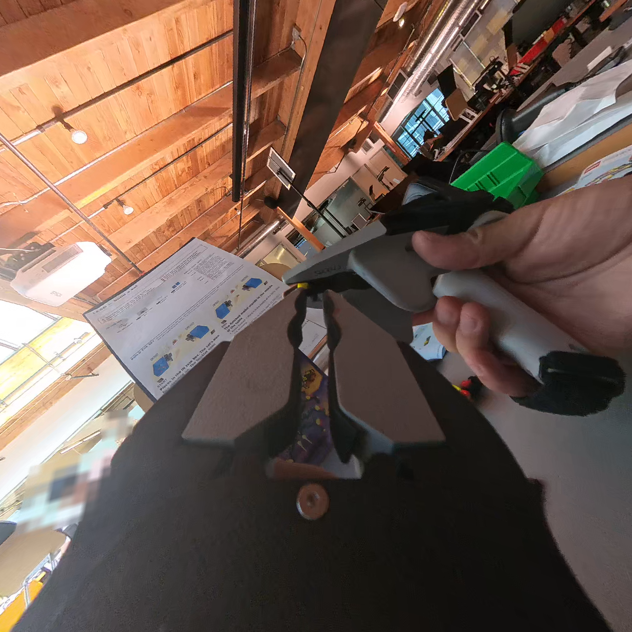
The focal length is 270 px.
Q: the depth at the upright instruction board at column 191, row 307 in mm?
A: 495 millimeters
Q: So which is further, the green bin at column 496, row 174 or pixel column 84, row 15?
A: pixel column 84, row 15
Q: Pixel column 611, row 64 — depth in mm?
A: 547 millimeters
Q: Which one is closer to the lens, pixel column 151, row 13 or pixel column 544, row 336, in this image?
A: pixel column 544, row 336
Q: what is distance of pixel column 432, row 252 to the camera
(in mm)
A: 143 millimeters
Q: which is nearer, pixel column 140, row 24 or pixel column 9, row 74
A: pixel column 9, row 74
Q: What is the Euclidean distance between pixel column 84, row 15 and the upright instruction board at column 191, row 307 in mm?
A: 2974 millimeters
